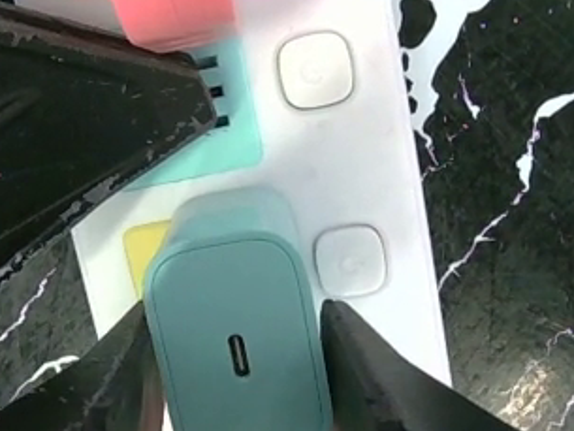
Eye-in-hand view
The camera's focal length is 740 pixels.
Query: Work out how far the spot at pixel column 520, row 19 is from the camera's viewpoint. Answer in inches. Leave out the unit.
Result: 7.3
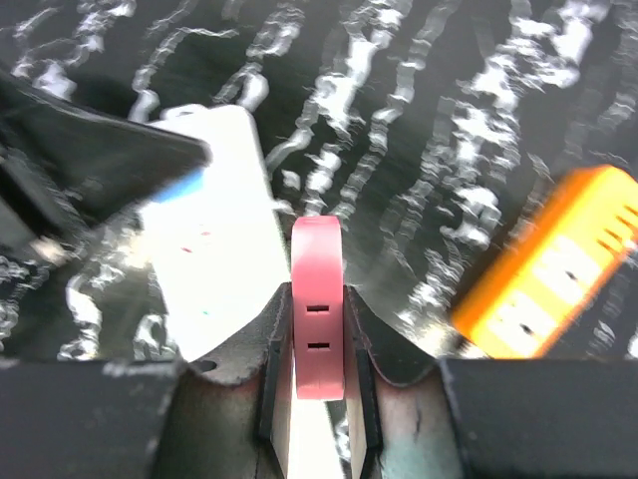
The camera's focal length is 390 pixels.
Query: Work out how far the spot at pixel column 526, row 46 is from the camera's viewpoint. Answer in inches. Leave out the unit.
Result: 11.3
